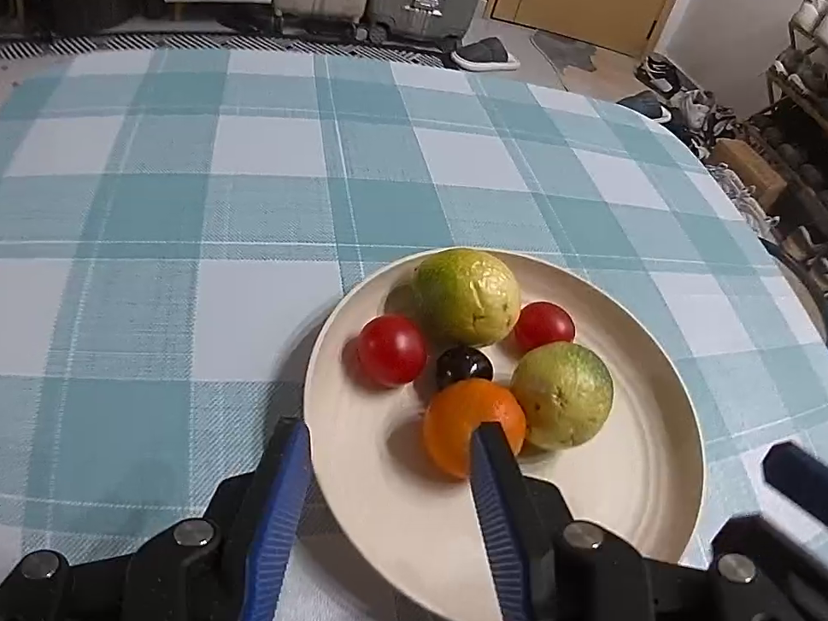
distance camera the round cream plate
Use cm.
Answer:
25.8 cm
How far back from the lens is the orange near x=458, y=408 in cm?
Answer:
22.5 cm
To grasp the wrinkled yellow-green round fruit near x=468, y=292, what opening width is needed in cm?
Answer:
5.3 cm
Compute the norm of the vector from the round cream plate near x=639, y=477 to the orange near x=458, y=408. Use cm.
Answer:
12.5 cm
